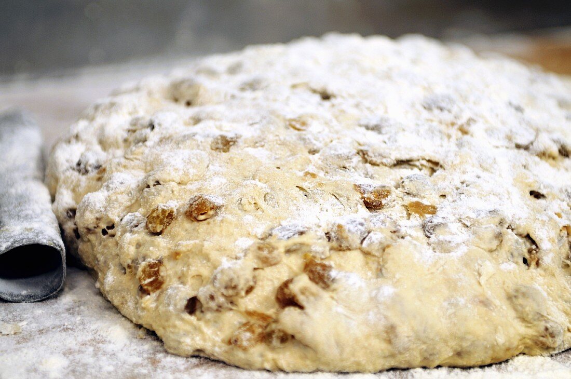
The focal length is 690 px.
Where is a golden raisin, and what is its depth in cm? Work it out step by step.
Pixel: (374, 196)
Opposite edges: (355, 189), (388, 199)
Span in pixels = sqrt((388 - 355)^2 + (199 - 189)^2) = 34 px
Physical span: about 1.2 cm
Distance from the camera = focal length * physical span / span in pixels = 690 * 1.2 / 34 = 24.4 cm
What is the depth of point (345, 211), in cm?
23.8
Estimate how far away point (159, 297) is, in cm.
23.0
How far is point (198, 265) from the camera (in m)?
0.23
